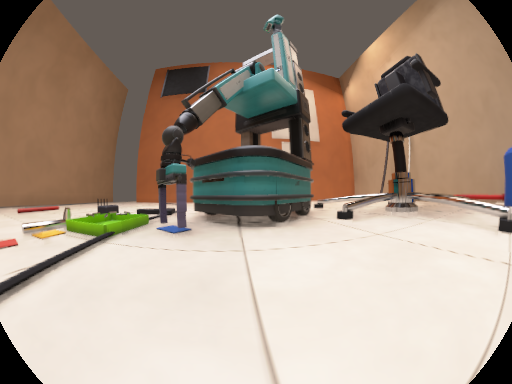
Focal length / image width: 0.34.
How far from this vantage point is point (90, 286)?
0.366ft

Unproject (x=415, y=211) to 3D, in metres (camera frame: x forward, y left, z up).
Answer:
(0.657, -0.872, -0.107)

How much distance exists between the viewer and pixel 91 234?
29.3cm

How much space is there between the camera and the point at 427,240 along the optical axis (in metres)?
0.231

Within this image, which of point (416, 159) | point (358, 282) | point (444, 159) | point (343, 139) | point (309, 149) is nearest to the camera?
point (358, 282)

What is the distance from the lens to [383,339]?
66 millimetres

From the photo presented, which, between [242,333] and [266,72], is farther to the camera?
[266,72]

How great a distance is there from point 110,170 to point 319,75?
4.190 meters

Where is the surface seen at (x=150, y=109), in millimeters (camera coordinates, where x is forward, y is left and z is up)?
(2260, 1741, 1362)

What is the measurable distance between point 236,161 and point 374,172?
243.8 cm

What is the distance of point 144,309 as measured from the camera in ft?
0.360

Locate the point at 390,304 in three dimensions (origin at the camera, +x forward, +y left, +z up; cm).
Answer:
(10.2, -12.6, -10.6)

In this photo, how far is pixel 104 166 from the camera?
2.040m

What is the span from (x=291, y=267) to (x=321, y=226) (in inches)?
13.31

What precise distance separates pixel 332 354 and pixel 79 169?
112.04 inches

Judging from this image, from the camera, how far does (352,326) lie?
0.301 feet

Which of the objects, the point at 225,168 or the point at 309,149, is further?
the point at 309,149

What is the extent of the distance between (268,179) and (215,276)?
0.408 meters

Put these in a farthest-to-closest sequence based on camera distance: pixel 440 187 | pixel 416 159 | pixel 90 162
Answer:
pixel 90 162 > pixel 416 159 > pixel 440 187

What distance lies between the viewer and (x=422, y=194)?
21.33 inches

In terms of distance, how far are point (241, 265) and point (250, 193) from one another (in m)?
0.333

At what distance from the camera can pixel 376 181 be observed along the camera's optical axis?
83.67 inches

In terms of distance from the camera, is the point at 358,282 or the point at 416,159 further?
the point at 416,159
